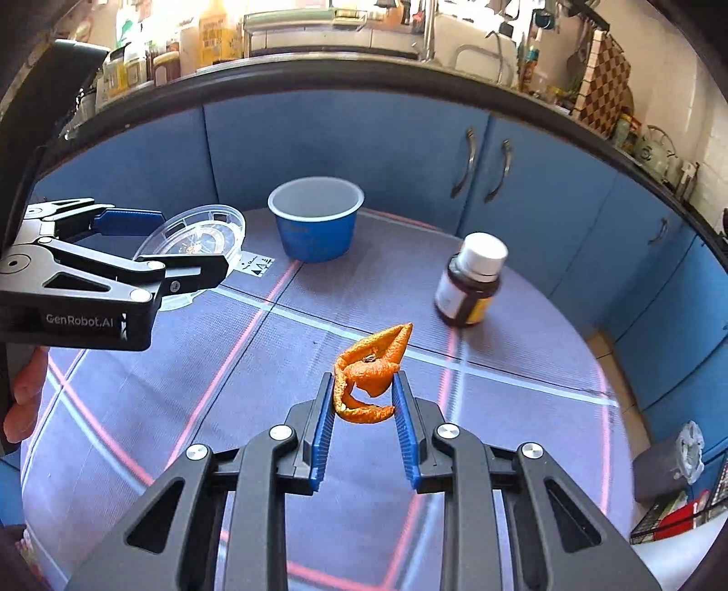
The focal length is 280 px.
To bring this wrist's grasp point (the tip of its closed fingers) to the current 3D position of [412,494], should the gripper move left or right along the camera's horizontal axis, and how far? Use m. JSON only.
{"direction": "right", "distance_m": 0.028}

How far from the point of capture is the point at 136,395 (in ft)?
0.49

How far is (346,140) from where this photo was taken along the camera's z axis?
0.30 m

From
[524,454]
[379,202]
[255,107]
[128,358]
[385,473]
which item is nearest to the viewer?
[524,454]

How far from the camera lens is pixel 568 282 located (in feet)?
1.99

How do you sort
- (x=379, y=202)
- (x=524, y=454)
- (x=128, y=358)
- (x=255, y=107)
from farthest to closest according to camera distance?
(x=379, y=202)
(x=255, y=107)
(x=128, y=358)
(x=524, y=454)

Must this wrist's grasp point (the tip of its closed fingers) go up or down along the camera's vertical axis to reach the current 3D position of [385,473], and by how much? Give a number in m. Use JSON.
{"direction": "down", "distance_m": 0.060}

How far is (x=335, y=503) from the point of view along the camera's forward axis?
129 mm

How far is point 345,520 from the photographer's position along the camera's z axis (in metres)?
0.12

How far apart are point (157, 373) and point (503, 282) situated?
0.32 meters

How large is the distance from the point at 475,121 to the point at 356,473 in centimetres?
41.0

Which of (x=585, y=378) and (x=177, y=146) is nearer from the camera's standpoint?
(x=585, y=378)

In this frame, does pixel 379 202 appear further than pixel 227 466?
Yes

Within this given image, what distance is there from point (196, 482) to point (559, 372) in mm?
254

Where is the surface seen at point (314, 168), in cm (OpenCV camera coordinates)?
(-6.3, -18.0, 32.4)

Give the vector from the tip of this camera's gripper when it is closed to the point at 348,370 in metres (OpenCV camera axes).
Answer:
(-0.008, -0.009, -0.008)

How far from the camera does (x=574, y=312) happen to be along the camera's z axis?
0.74 m

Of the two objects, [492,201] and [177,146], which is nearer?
[177,146]

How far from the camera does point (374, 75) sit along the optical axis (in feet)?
0.79

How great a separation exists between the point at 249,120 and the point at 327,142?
10.3cm

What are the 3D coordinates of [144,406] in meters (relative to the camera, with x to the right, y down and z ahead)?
(-0.159, 0.071, 0.147)

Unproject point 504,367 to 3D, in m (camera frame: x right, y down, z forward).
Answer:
(0.110, 0.046, 0.195)

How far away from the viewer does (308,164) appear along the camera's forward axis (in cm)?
31.8

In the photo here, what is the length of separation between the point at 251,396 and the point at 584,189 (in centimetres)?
62.6

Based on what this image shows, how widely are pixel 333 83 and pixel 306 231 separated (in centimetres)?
19.7

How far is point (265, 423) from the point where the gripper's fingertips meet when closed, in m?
0.08

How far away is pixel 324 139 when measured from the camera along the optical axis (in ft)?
0.97
